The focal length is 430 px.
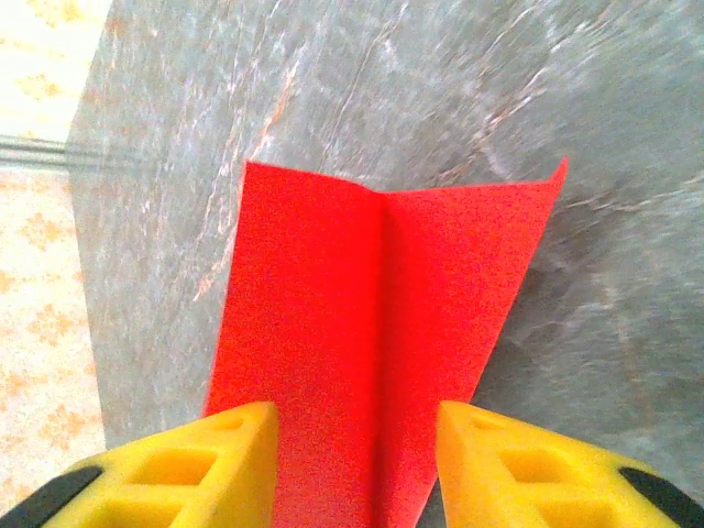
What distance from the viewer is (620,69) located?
108mm

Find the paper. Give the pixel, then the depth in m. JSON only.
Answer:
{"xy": [363, 319], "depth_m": 0.149}

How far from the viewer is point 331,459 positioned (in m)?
0.14

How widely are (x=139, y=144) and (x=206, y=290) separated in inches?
6.86

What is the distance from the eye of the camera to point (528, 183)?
11.7 cm

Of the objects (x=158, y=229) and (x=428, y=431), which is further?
(x=158, y=229)

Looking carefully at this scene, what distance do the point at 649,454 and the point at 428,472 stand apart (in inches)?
2.68

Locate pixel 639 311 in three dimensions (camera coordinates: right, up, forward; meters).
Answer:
(0.072, -0.013, 0.108)

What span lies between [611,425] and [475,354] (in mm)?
39

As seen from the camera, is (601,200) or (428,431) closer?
(601,200)

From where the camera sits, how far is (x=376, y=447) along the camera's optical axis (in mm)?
163

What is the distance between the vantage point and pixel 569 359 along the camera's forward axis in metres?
0.12

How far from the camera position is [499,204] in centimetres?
12.4

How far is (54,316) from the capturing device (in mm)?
605

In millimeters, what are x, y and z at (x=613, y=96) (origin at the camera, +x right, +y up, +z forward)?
(66, 42, 109)

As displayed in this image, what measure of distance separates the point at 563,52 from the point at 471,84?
29 mm

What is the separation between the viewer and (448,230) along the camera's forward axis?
0.449ft
